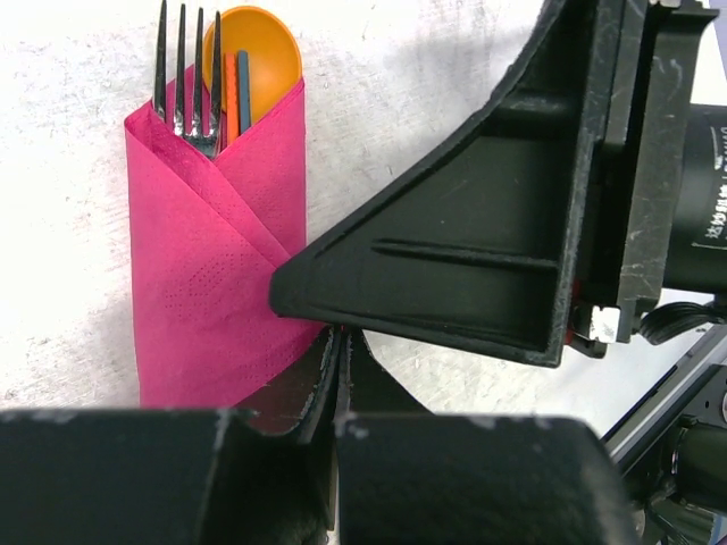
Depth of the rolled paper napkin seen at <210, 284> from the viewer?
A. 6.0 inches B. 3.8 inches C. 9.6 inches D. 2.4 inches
A. 6.0 inches
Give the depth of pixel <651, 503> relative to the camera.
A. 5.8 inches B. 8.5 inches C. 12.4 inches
C. 12.4 inches
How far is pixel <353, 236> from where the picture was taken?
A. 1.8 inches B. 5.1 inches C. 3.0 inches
B. 5.1 inches
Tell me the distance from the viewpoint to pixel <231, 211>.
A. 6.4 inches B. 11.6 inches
A. 6.4 inches
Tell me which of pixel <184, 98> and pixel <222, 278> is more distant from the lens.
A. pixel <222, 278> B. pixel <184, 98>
B. pixel <184, 98>
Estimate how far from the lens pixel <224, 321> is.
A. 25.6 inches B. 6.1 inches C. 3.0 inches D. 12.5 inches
B. 6.1 inches
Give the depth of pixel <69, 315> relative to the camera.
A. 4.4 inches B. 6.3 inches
B. 6.3 inches
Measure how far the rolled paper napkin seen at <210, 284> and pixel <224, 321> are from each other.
0.5 inches
